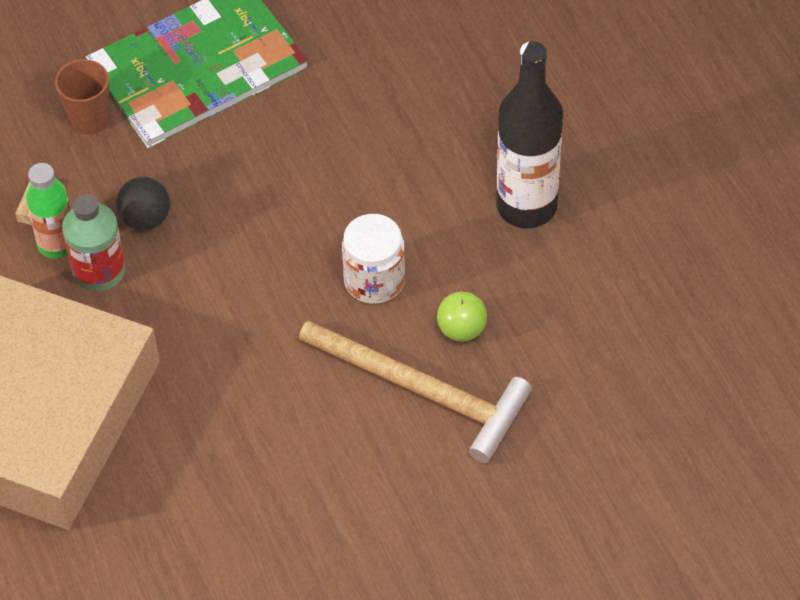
### What's the distance from my viewpoint to the bottle @ 47,210?
3.03 metres

### What is the distance between the camera and the ball @ 143,203?
3.09 metres

### What depth does the camera see the point at 528,477 at?
2.94 metres

### Distance, the point at 35,296 to the cup @ 84,94?
0.35 metres

### Give the depth of the point at 529,64 relative to the camera.
2.90 metres

### How far off is the cup @ 84,94 from whoever took this picture?
3.23 metres

